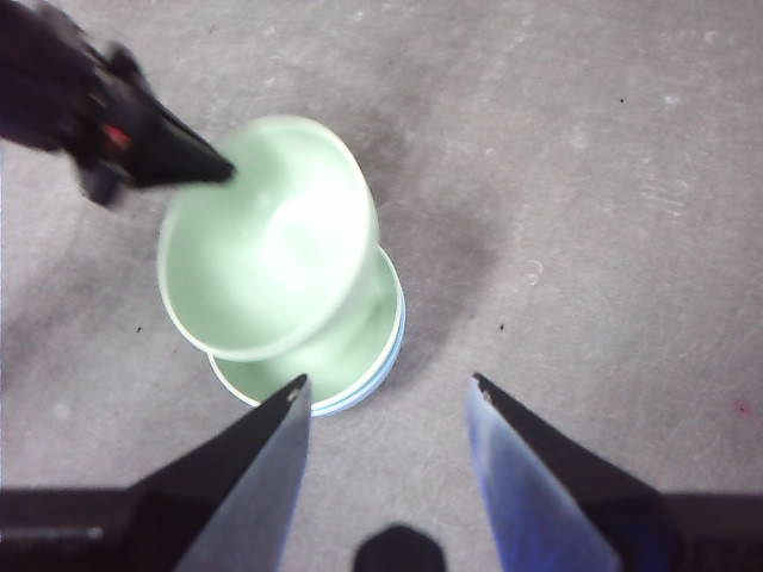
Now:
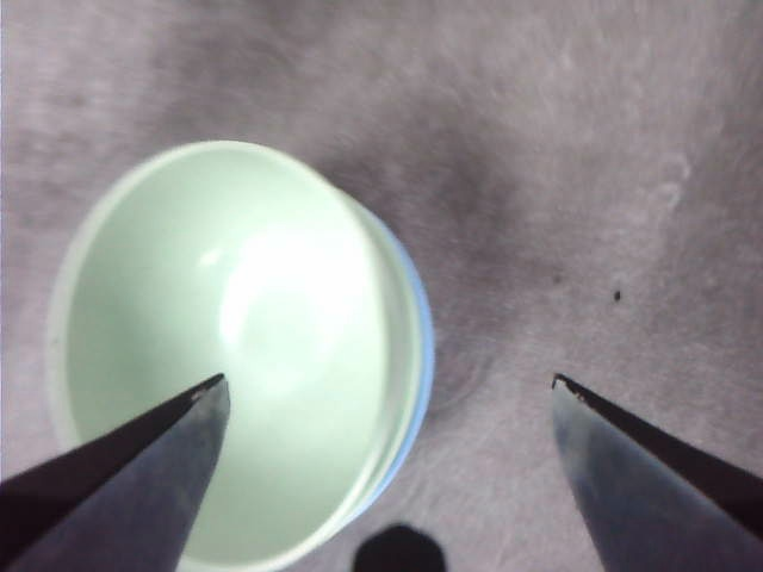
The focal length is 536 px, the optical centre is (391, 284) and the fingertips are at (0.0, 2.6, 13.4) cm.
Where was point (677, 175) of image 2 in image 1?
[536, 270]
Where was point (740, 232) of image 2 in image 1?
[565, 300]
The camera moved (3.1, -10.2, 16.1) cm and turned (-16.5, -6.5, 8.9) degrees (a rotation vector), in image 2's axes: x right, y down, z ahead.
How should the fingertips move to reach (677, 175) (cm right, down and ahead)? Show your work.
Match in image 1: (536, 270)
Lens distortion: small
With the camera's turn undone = (536, 270) rotated by (16.5, 6.5, -8.9) degrees = (597, 76)
Disparity in y = 76 - 175 = -99 px
Pixels from centre = 76 - 284 = -208 px
Depth = (focal length * move down - pixels from centre * move ahead) / disparity = (536 * (-10.2) - (-208) * 16.1) / (-99) = (-5467.2 - (-3348.8)) / (-99) = -2118.4 / (-99) = 21.4 cm
Right of the camera = (x - centre x) * depth / focal length = (677 - 391) * 21.4 / 536 = 11.4 cm
Down from the camera = (y - centre y) * depth / focal length = (175 - 284) * 21.4 / 536 = -4.4 cm
Offset = (right, down, depth) - fingertips = (11.4, -4.4, 21.4) - (0.0, 2.6, 13.4) = (11.4, -7.0, 8.0) cm
Is that point where the fingertips would close? no
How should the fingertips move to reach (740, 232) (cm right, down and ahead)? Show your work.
Match in image 1: (565, 300)
Lens distortion: small
With the camera's turn undone = (565, 300) rotated by (16.5, 6.5, -8.9) degrees = (632, 105)
Disparity in y = 105 - 232 = -127 px
Pixels from centre = 105 - 284 = -179 px
Depth = (focal length * move down - pixels from centre * move ahead) / disparity = (536 * (-10.2) - (-179) * 16.1) / (-127) = (-5467.2 - (-2881.9)) / (-127) = -2585.3 / (-127) = 20.4 cm
Right of the camera = (x - centre x) * depth / focal length = (740 - 391) * 20.4 / 536 = 13.3 cm
Down from the camera = (y - centre y) * depth / focal length = (232 - 284) * 20.4 / 536 = -2.0 cm
Offset = (right, down, depth) - fingertips = (13.3, -2.0, 20.4) - (0.0, 2.6, 13.4) = (13.3, -4.6, 7.0) cm
Is that point where the fingertips would close? no
